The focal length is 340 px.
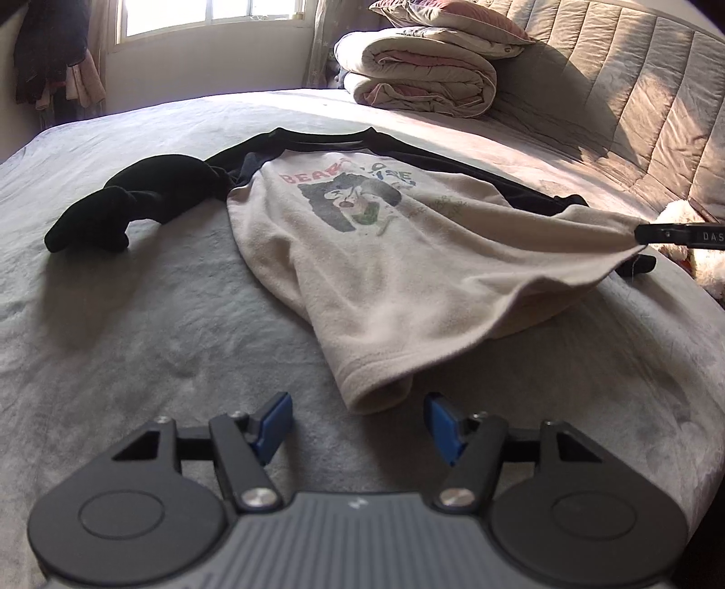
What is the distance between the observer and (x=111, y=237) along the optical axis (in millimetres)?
238

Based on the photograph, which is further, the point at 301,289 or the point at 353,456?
the point at 301,289

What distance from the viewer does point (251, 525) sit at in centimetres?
5.3

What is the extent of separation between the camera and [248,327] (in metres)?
0.20

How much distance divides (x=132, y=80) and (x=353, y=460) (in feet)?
9.01

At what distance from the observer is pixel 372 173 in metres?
0.40

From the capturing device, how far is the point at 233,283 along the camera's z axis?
23.4cm

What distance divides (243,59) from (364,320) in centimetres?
256.0

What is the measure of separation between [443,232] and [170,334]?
225mm

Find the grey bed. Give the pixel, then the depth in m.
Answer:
[135, 345], 0.182 m

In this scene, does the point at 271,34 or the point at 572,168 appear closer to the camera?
the point at 572,168

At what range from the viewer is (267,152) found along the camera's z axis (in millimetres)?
432

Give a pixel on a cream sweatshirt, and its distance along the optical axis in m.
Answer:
(362,235), 0.273 m

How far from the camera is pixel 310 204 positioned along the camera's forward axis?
1.026ft

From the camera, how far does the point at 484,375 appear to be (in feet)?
0.63

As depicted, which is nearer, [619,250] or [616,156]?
[619,250]

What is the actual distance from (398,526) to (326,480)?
3.77 inches

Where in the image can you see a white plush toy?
(698, 253)

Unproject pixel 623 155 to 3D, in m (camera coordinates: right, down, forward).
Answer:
(0.736, -0.454, 0.633)

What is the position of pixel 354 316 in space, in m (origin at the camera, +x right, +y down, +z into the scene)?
(-0.001, -0.002, 0.193)

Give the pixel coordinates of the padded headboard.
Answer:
(634,91)
